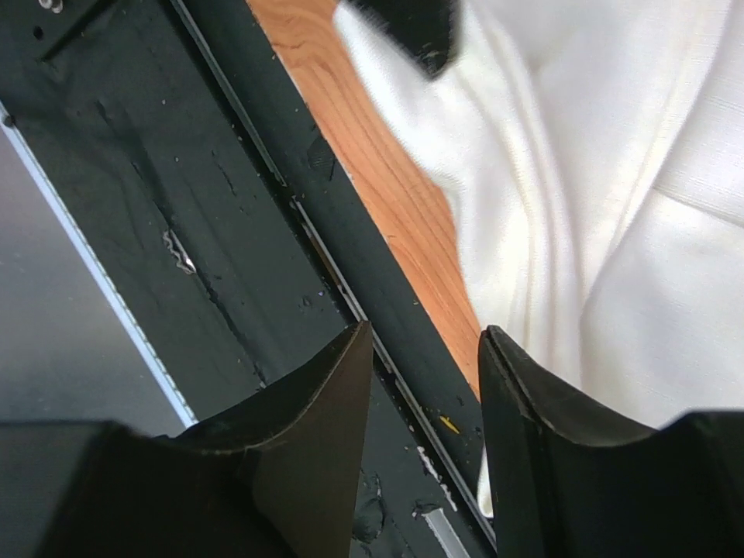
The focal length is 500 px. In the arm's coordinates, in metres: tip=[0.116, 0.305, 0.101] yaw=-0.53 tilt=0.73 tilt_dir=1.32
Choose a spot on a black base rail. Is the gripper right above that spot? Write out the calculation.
Black base rail: pixel (284, 211)
Going straight down, the gripper lands at: (470, 281)
Offset right in the image ≈ -0.097 m
Offset up in the image ≈ 0.033 m
Image right, in the arm's axes = (cos(yaw), sin(yaw)) = (cos(-0.53), sin(-0.53)) = (0.863, -0.506)
Image up, in the arm's axes = (-sin(yaw), cos(yaw)) = (0.506, 0.863)
Move = offset right × image right + offset up × image up = -0.097 × (0.863, -0.506) + 0.033 × (0.506, 0.863) = (-0.067, 0.078) m
Goal = tip + move = (0.116, 0.305) + (-0.067, 0.078) = (0.049, 0.383) m
Length of the move = √((-0.067)² + 0.078²) = 0.103 m
Lined up (within 0.02 m)? 0.103 ≥ 0.02, so no
